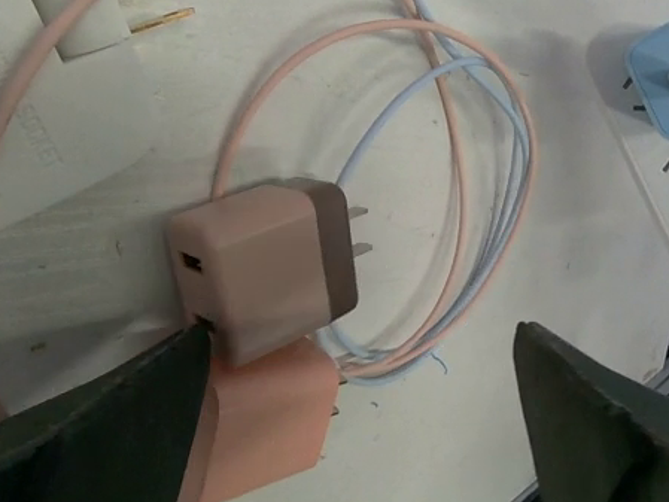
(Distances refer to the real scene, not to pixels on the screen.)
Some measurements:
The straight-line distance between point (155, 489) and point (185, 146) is 86 mm.
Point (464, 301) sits 273 mm from the camera.
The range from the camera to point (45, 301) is 146 mm.
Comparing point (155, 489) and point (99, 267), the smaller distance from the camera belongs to point (155, 489).
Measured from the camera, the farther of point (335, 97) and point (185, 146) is point (335, 97).
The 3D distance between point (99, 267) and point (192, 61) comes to 58 mm.
